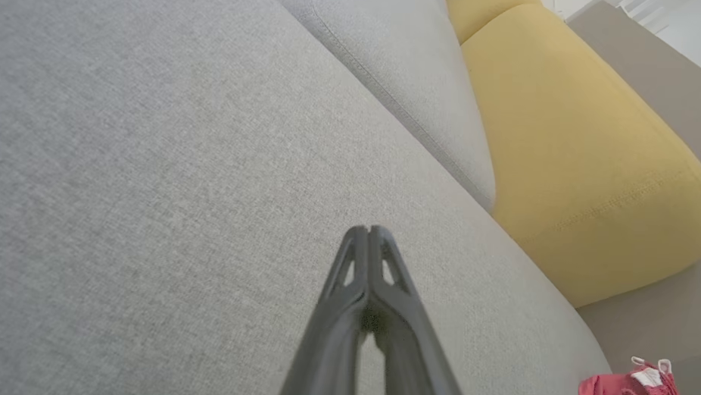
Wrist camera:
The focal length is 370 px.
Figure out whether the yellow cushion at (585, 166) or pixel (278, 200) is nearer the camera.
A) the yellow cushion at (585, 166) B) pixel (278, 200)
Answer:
B
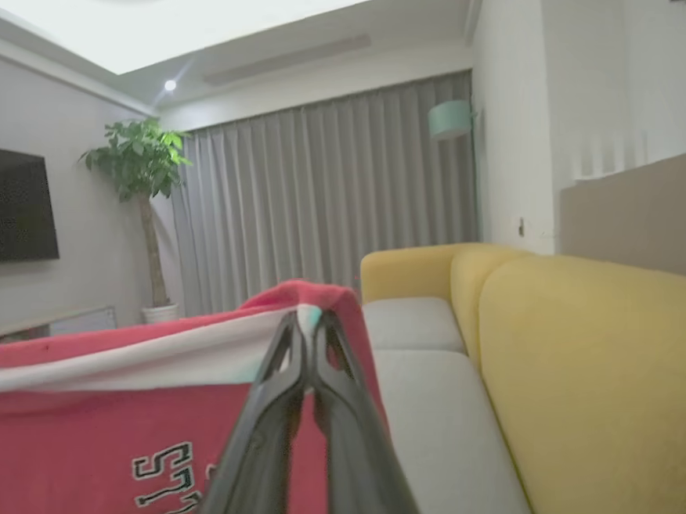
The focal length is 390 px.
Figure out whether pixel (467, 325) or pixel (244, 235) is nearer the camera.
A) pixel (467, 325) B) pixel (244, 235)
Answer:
A
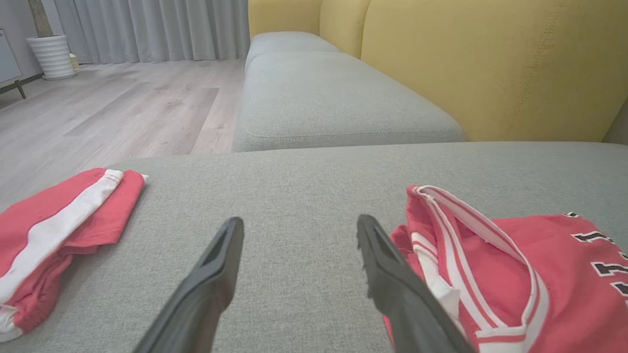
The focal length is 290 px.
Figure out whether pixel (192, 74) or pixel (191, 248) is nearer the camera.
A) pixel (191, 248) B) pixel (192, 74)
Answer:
A
